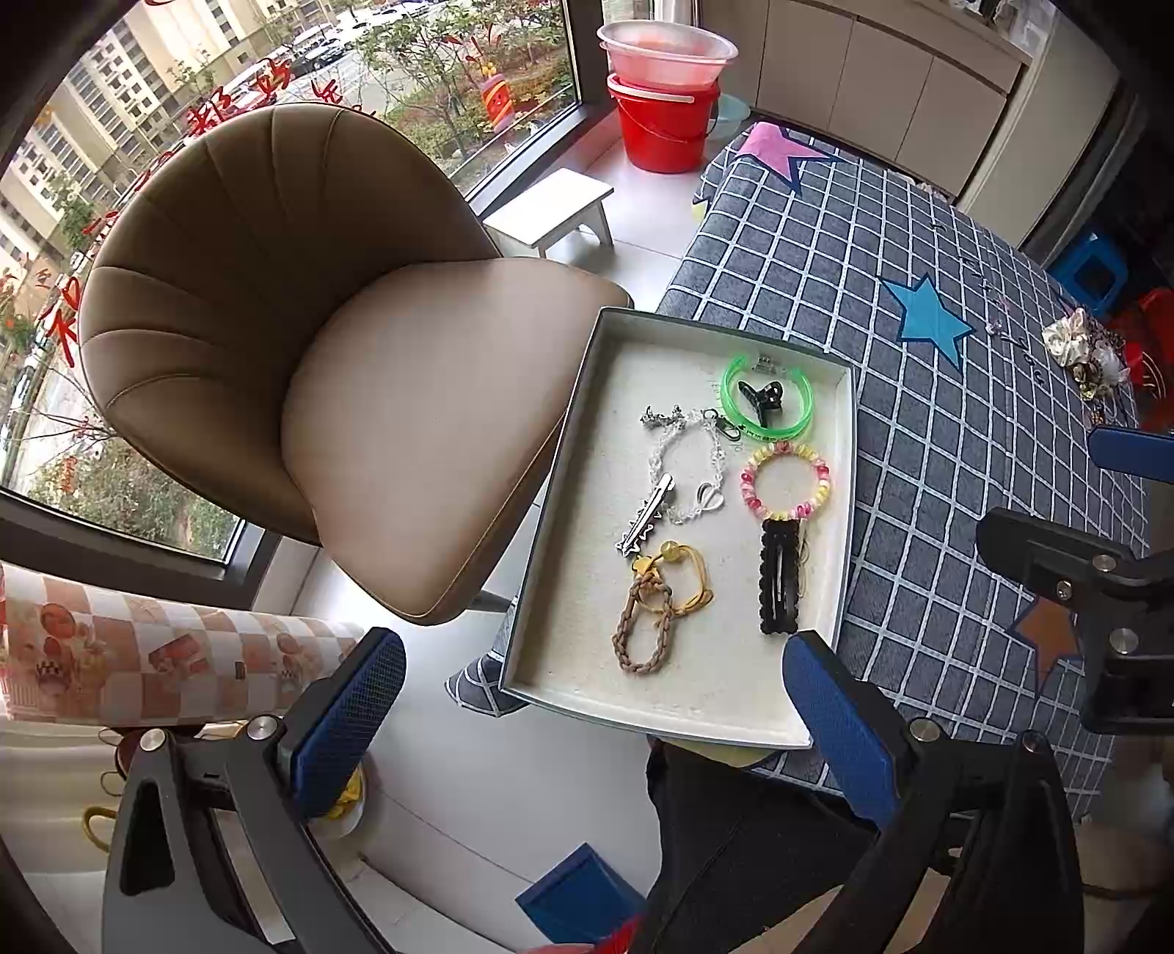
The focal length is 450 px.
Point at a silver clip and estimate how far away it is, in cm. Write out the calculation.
Pixel: (650, 511)
Edge pixels: (622, 554), (673, 478)
Size in the image = sqrt((673 - 622)**2 + (554 - 478)**2) = 92 px
True size ~ 6.3 cm
Distance = focal length * true size / size in the image = 450 * 6.3 / 92 = 30.8 cm
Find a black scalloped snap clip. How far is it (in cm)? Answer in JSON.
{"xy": [780, 534], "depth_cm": 30.0}
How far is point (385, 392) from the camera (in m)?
0.516
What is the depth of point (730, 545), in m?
0.309
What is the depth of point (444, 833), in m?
0.765
